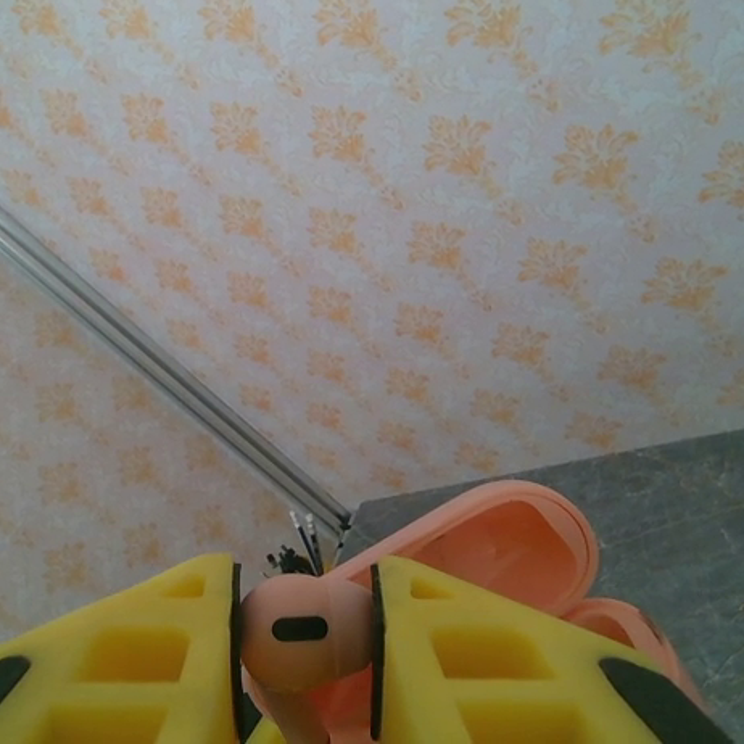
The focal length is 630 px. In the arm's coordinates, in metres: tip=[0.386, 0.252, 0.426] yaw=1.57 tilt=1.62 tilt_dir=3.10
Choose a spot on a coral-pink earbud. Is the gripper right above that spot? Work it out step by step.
Coral-pink earbud: at (303, 628)
Spot straight below the gripper: (314, 589)
Error right in the image ≈ 0.001 m
Error up in the image ≈ -0.011 m
Image right, in the arm's axes = (cos(yaw), sin(yaw)) = (cos(1.57), sin(1.57)) = (0.001, 1.000)
Image up, in the arm's axes = (-sin(yaw), cos(yaw)) = (-1.000, 0.001)
Move = error right × image right + error up × image up = 0.001 × (0.001, 1.000) + (-0.011) × (-1.000, 0.001) = (0.011, 0.001) m
New position = tip + move = (0.386, 0.252) + (0.011, 0.001) = (0.397, 0.253) m
Distance to move = √(0.011² + 0.001²) = 0.011 m
Lined up (within 0.02 m)? 0.011 < 0.02, so yes
